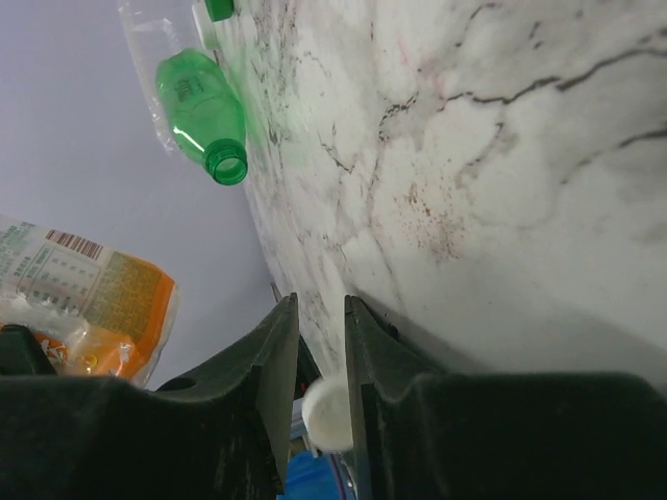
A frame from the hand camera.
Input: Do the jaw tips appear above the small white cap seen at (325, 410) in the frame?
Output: Yes.
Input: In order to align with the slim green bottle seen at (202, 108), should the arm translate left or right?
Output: Going by the photo, left.
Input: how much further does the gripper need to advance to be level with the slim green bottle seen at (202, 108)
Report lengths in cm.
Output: The slim green bottle seen at (202, 108): 19.8 cm.
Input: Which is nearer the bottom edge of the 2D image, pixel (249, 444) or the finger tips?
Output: Pixel (249, 444) is nearer the bottom of the 2D image than the finger tips.
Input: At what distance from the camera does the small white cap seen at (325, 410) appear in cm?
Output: I'd estimate 17.2 cm.
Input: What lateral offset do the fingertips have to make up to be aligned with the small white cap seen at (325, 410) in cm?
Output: Looks like 0.1 cm right.
